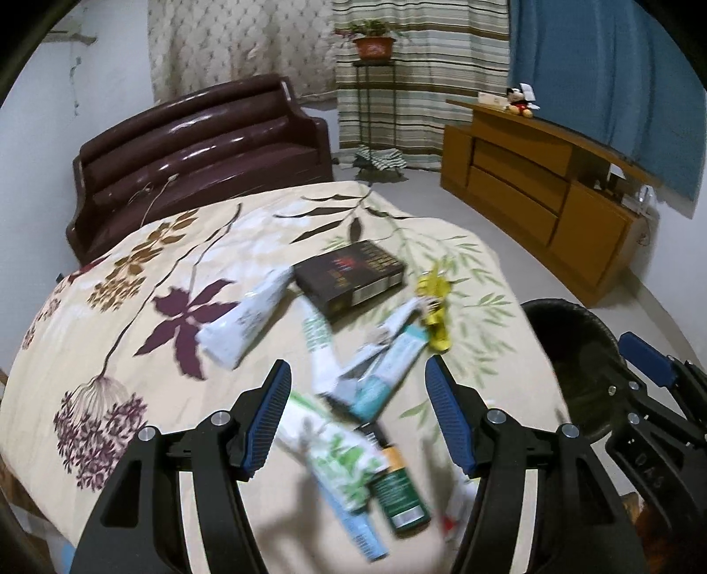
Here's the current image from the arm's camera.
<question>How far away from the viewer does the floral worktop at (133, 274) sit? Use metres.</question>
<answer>0.299 meters</answer>
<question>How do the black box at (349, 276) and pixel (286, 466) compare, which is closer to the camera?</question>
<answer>pixel (286, 466)</answer>
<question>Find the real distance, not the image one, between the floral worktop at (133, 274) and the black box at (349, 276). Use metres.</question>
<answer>0.335 meters</answer>
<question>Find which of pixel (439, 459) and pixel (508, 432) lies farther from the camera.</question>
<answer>pixel (439, 459)</answer>
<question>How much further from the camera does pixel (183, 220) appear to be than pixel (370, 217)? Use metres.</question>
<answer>0.061 meters</answer>
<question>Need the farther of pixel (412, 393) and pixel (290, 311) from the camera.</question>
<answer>pixel (290, 311)</answer>
